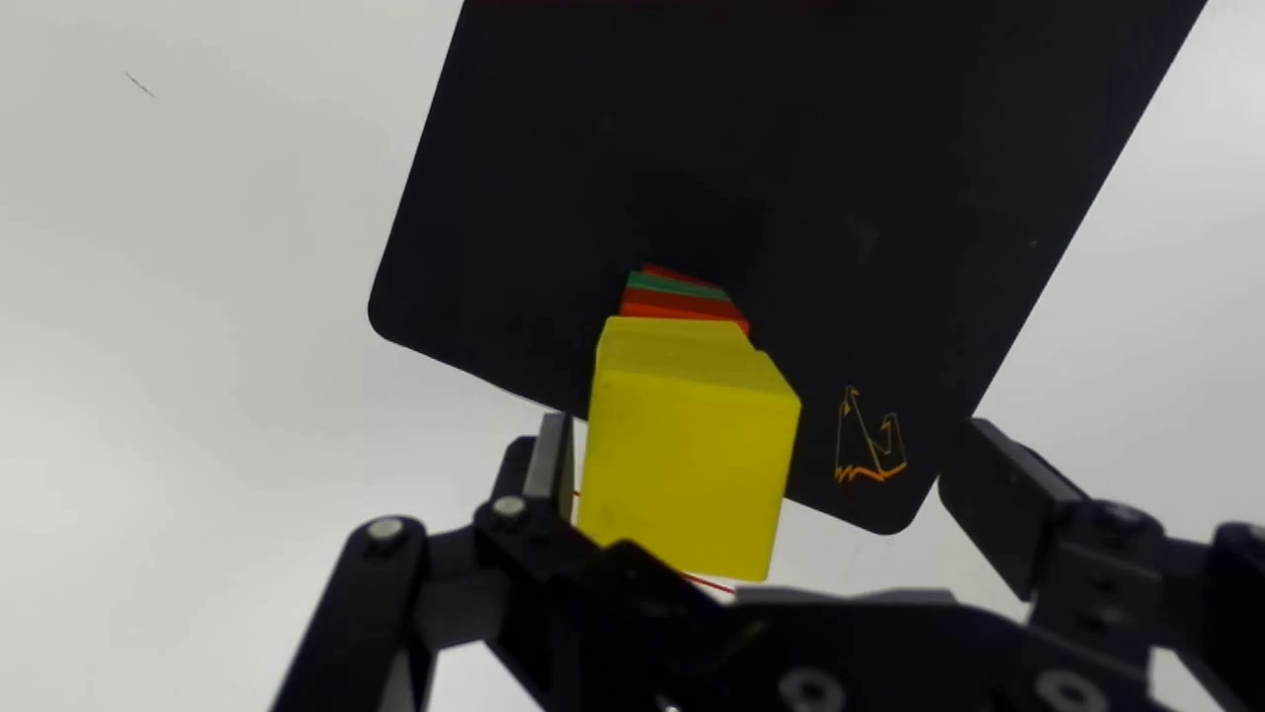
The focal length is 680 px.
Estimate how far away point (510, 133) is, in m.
0.390
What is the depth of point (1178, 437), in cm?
41.8
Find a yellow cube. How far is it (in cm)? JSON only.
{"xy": [696, 403], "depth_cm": 15.9}
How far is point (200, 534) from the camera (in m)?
0.458
